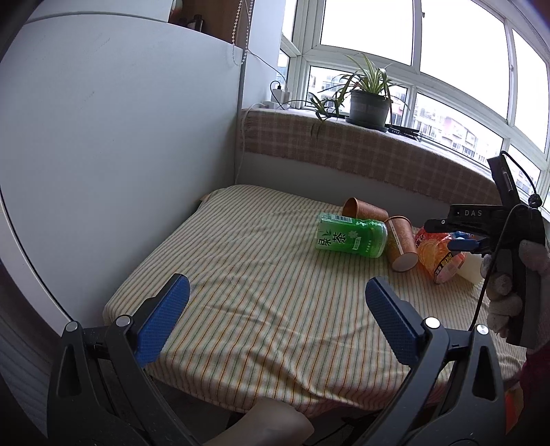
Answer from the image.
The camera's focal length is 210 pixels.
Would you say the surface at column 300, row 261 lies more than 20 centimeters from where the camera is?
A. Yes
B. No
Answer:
A.
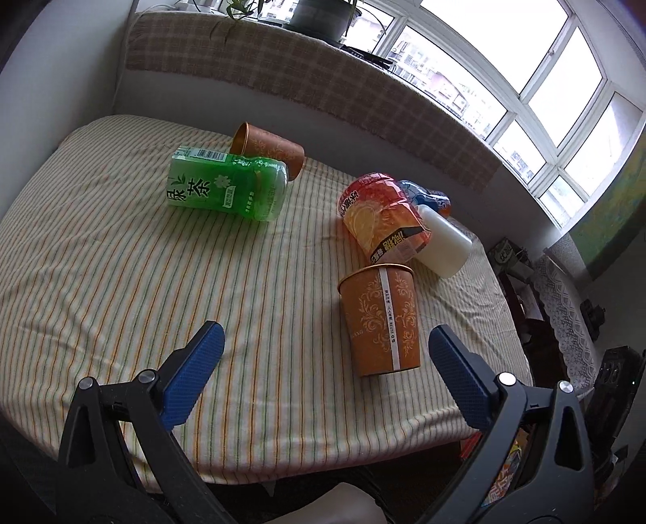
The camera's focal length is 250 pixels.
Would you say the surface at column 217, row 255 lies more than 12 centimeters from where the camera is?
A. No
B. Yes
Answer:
B.
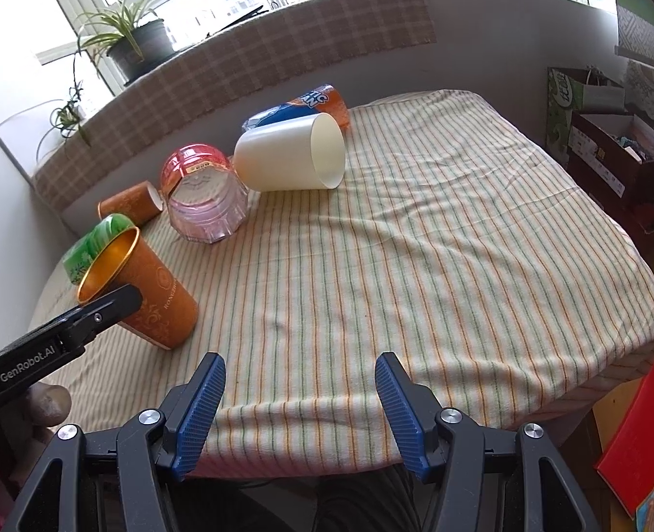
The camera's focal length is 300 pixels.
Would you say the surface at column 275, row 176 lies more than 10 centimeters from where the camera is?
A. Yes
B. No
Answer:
A.
